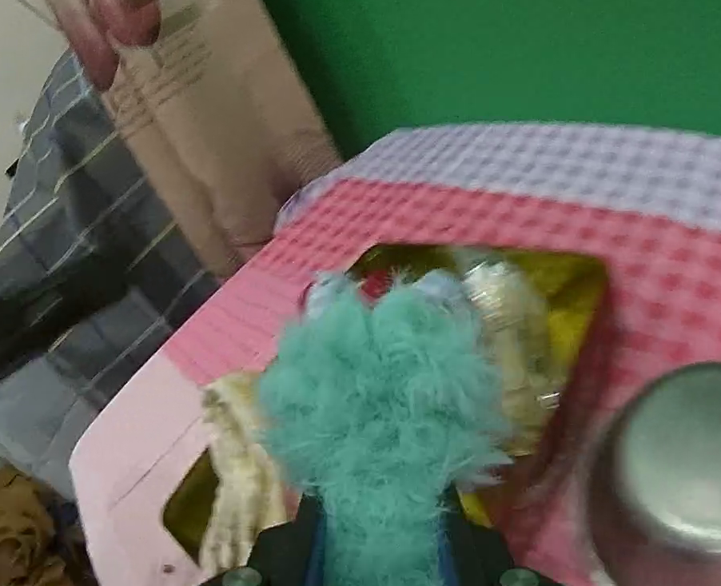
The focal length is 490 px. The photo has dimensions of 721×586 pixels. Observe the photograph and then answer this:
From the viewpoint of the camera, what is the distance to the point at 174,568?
269mm

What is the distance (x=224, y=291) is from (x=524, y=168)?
338mm

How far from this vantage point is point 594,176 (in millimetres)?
382

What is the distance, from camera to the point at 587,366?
206 mm

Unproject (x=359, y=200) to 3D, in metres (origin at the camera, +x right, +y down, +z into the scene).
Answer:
(-0.002, -0.104, 0.549)

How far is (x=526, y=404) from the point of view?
19.0 cm

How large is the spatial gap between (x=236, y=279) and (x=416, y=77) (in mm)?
345

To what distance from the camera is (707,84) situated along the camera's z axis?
0.333m

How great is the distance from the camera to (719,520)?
12.2 centimetres

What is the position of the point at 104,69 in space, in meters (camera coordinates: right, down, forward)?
(-0.345, -0.309, 0.557)

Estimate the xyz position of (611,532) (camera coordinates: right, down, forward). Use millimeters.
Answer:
(99, 92, 160)

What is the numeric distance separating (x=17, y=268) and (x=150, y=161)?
0.399 meters

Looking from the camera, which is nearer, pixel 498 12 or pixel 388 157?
pixel 498 12

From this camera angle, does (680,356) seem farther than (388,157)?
No

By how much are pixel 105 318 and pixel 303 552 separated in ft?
2.965

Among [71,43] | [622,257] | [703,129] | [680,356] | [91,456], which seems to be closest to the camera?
[680,356]

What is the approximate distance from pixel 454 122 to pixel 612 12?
0.277 meters

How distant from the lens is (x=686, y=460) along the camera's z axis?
5.64 inches

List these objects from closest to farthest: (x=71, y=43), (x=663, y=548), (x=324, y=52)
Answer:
(x=663, y=548) < (x=71, y=43) < (x=324, y=52)

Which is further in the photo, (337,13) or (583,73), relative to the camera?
(337,13)

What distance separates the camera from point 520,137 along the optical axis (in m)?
0.485

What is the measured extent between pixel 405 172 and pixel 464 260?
0.964ft

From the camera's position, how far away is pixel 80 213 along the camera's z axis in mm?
805
